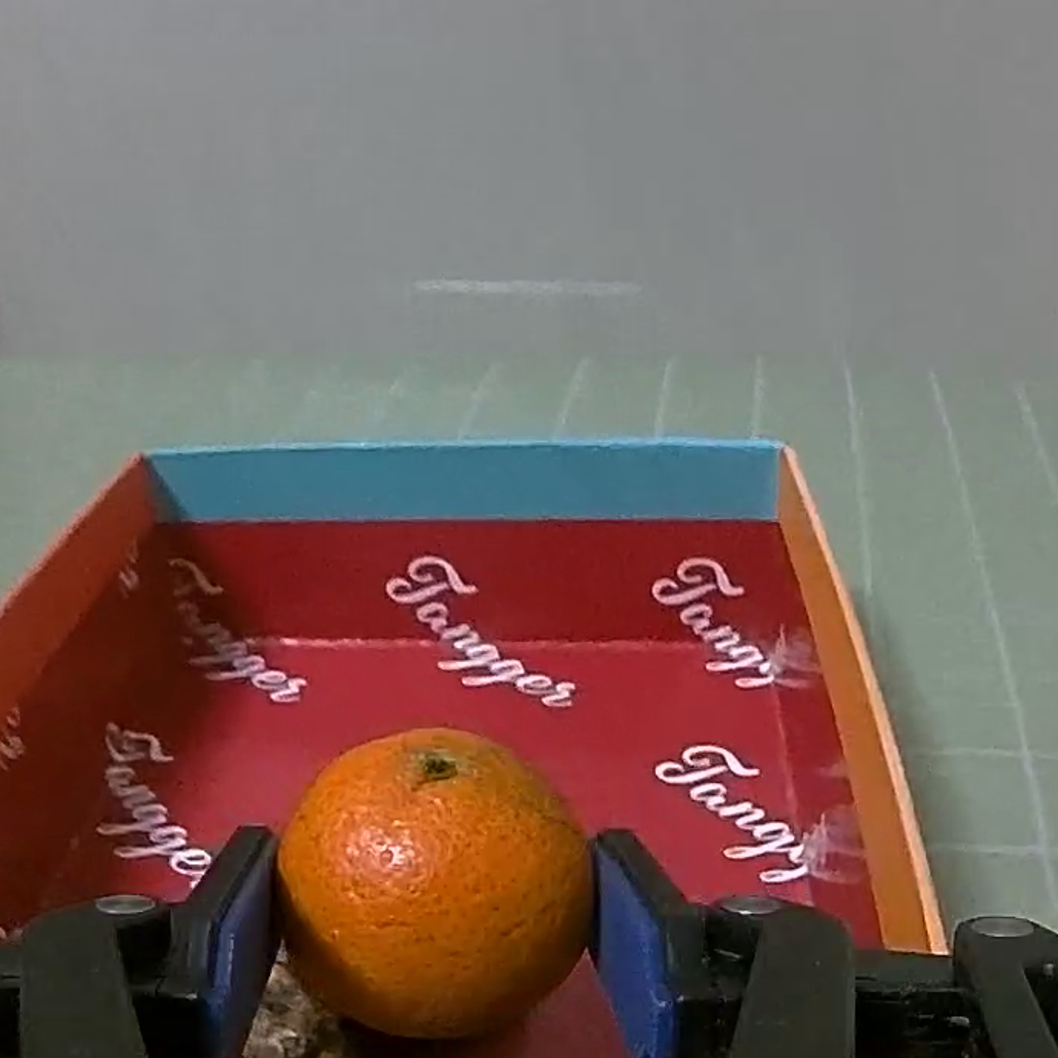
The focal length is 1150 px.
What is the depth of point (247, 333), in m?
0.613
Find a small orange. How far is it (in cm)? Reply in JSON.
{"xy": [433, 872], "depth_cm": 12.8}
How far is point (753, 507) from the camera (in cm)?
27.6
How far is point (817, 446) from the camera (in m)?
0.407
